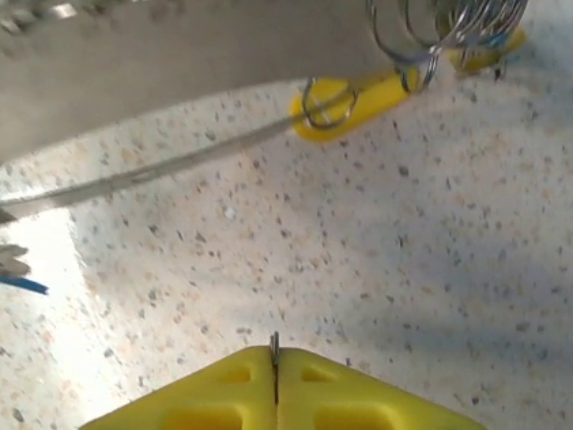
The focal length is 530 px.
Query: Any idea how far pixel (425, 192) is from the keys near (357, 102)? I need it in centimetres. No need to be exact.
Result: 4 cm
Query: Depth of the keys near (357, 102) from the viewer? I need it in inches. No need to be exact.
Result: 8 in
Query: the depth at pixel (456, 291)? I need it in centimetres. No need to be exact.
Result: 18 cm
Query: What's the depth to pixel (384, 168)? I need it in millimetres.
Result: 187 mm
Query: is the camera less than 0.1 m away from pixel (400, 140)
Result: no
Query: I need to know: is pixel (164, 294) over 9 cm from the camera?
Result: yes
